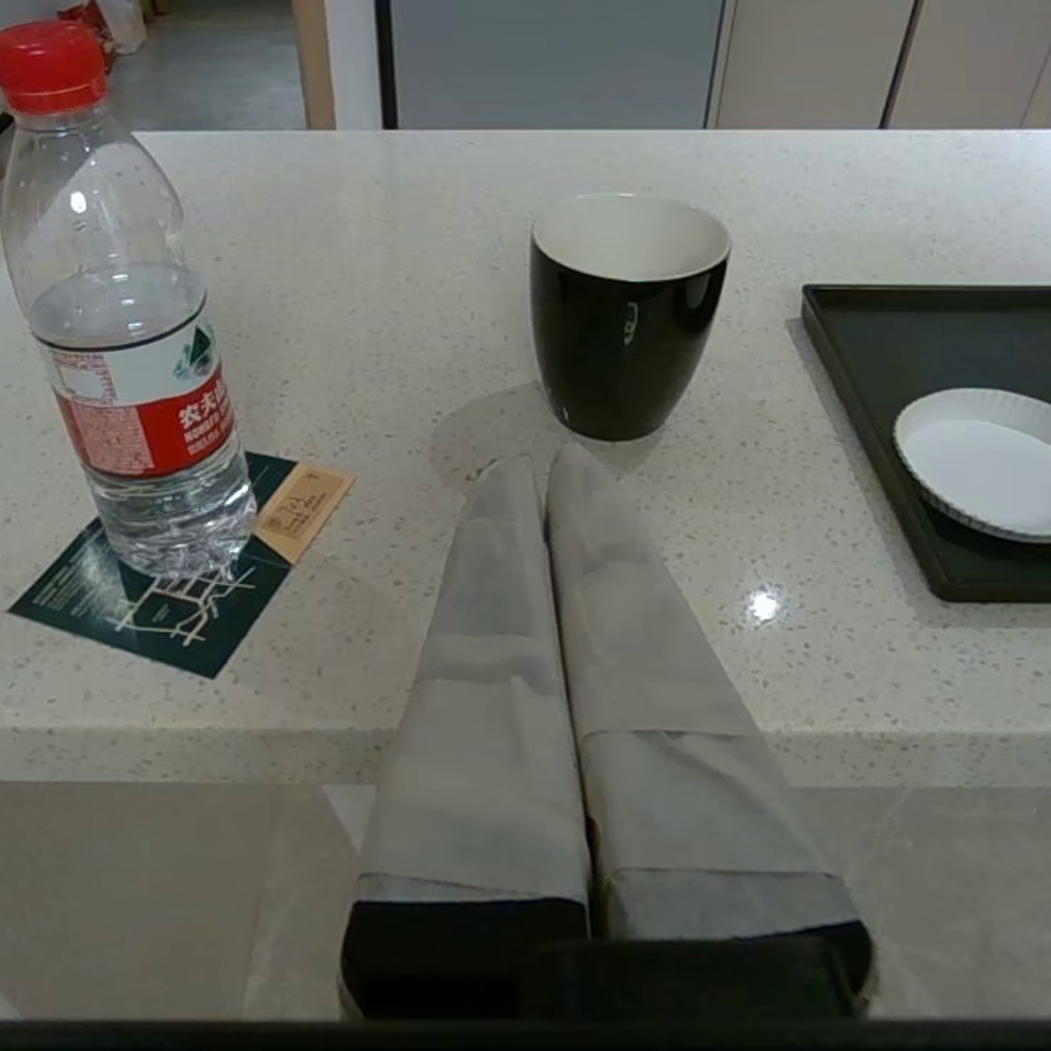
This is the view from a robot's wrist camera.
To reach the bottle, does the mug need to go left or right, judging by the image?

left

If someone dragged the mug to the bottle, would that drag bring the object closer to the camera or farther from it?

closer

If the fingers spread to 10cm, is the mug too wide for them? Answer yes or no.

no

